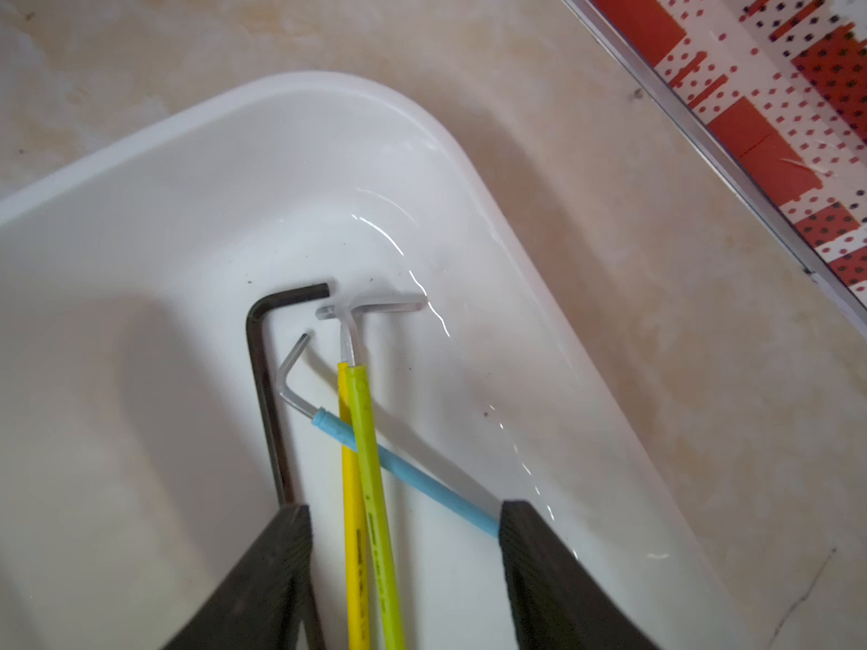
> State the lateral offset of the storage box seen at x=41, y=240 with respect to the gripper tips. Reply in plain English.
Close to 10.3 cm to the left.
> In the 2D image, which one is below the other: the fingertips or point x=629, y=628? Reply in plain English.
Point x=629, y=628 appears below the fingertips in the 2D image.
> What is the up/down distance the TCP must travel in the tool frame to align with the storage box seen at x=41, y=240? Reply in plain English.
Go 6.1 cm up.
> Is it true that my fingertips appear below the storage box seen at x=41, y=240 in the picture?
Yes.
